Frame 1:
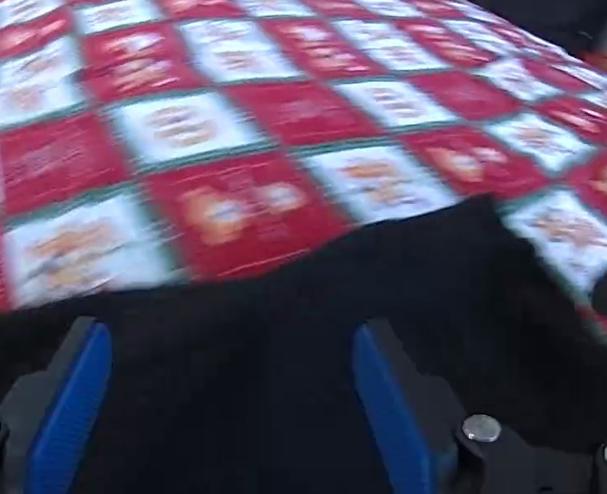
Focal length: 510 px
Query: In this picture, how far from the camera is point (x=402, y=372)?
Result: approx. 0.095 m
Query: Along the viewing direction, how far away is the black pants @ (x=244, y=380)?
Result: approx. 0.190 m
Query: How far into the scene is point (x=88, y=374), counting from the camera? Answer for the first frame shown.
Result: approx. 0.095 m
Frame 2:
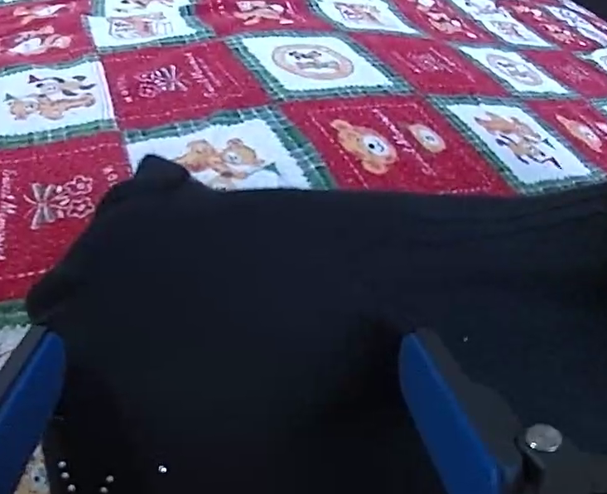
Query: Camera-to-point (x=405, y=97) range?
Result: approx. 0.296 m
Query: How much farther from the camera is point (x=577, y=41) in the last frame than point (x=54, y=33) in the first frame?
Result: 0.073 m
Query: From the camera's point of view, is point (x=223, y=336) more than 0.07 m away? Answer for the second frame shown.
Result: yes
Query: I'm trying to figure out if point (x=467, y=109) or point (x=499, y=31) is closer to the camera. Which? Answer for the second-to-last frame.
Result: point (x=467, y=109)
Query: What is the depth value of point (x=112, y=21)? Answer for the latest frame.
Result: approx. 0.335 m
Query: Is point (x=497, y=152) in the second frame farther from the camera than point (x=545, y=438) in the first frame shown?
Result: yes
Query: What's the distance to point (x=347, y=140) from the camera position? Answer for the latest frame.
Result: approx. 0.250 m
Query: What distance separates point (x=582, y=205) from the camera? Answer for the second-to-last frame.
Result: approx. 0.342 m
